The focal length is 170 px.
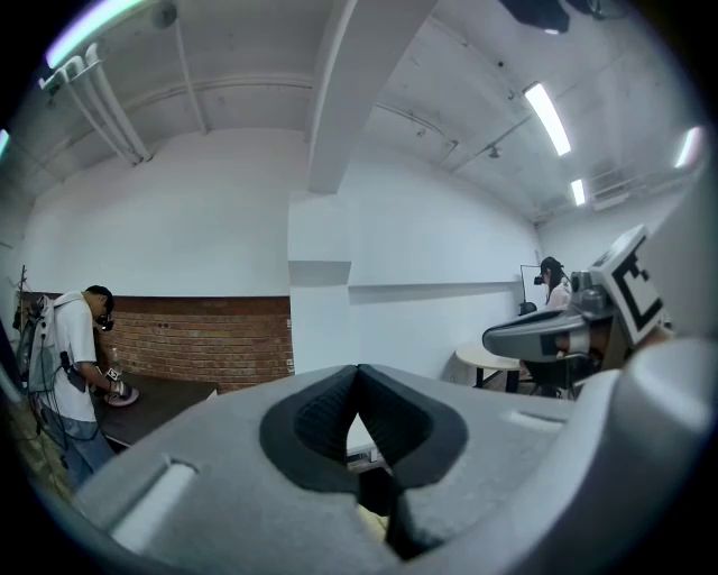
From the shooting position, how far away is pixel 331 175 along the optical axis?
95.6 cm

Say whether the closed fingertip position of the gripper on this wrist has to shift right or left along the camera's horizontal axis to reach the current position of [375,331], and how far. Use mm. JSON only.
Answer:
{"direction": "right", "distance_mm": 122}

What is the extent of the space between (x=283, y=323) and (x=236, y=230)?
807 mm

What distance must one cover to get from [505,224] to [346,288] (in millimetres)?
3341

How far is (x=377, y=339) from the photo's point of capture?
1451 mm

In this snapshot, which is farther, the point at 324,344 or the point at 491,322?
the point at 491,322

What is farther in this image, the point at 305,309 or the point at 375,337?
the point at 375,337

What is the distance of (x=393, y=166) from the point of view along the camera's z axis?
1647 millimetres

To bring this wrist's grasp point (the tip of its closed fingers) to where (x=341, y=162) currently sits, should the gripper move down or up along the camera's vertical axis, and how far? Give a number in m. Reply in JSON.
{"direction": "up", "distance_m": 0.764}

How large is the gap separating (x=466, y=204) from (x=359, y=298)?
207.6cm

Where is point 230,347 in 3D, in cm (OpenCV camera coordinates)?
(-99.2, 48.0, 106.3)

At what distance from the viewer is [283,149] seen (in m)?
1.259

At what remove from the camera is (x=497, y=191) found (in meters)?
2.368

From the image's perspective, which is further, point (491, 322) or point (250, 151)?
point (491, 322)

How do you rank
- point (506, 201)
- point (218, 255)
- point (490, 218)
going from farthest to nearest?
1. point (506, 201)
2. point (490, 218)
3. point (218, 255)

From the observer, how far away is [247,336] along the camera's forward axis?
3.679ft

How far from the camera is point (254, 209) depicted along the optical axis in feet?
3.747

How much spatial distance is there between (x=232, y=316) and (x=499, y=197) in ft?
14.396

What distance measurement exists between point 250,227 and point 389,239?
1174mm

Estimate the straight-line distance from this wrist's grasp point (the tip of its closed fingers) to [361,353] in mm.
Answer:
1384

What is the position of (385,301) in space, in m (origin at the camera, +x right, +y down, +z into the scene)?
(0.225, 0.151, 1.511)

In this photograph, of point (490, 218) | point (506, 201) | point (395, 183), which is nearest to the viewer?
point (395, 183)

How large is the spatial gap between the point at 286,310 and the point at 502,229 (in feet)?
11.559

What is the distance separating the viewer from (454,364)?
69.69 inches

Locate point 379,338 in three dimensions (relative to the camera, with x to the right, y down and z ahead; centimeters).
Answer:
(17.1, 47.9, 145.8)

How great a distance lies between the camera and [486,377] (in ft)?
6.209

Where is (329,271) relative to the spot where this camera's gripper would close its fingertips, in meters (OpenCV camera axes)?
(-0.218, -0.145, 1.012)
